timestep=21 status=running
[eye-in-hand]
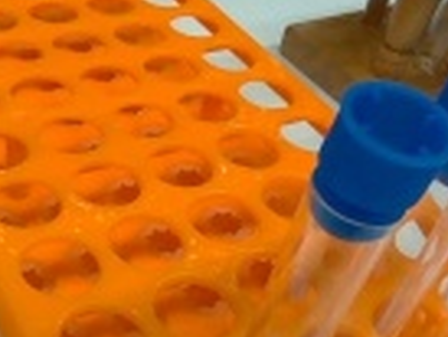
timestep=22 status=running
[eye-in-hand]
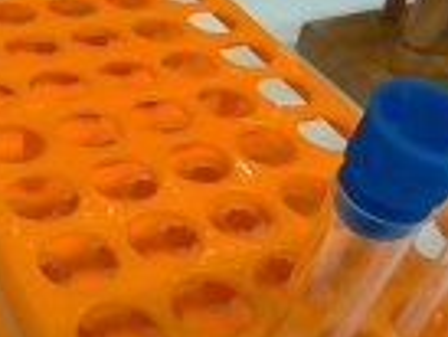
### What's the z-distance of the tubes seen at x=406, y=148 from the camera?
9.3 centimetres.

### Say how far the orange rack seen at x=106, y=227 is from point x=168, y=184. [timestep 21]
2.4 centimetres.

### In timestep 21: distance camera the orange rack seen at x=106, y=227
17.0 centimetres.

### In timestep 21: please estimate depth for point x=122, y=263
16.3 centimetres.

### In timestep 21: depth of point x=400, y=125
10.1 centimetres.

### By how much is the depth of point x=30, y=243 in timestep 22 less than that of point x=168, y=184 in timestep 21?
2.8 centimetres.

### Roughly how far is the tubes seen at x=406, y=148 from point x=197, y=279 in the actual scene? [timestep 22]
8.1 centimetres.

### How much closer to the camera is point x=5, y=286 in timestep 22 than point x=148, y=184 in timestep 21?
3.4 centimetres.

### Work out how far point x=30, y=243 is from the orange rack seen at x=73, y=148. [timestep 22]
3.8 centimetres.

